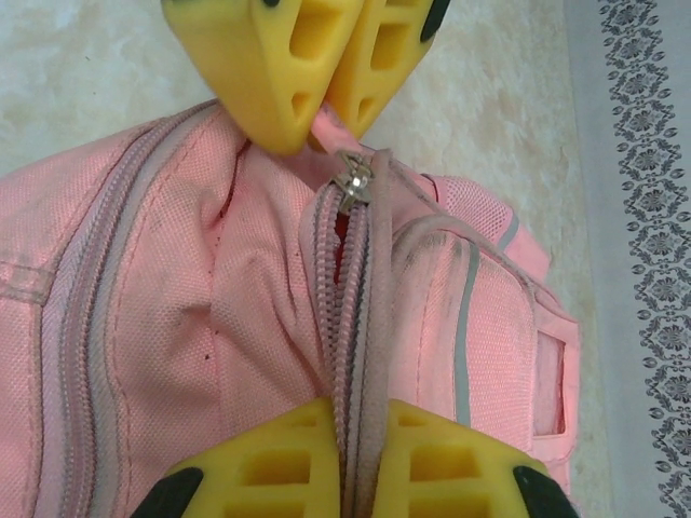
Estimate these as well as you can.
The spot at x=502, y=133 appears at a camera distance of 45.1 cm.
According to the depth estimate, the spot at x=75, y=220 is 10.0 cm from the camera.
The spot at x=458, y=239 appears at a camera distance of 13.1 cm.
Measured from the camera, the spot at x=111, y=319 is 9.1 cm away.
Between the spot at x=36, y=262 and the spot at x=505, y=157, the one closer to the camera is the spot at x=36, y=262.
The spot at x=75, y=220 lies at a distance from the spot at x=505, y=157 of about 42.9 cm.
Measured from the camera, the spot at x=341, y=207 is 9.2 cm away.
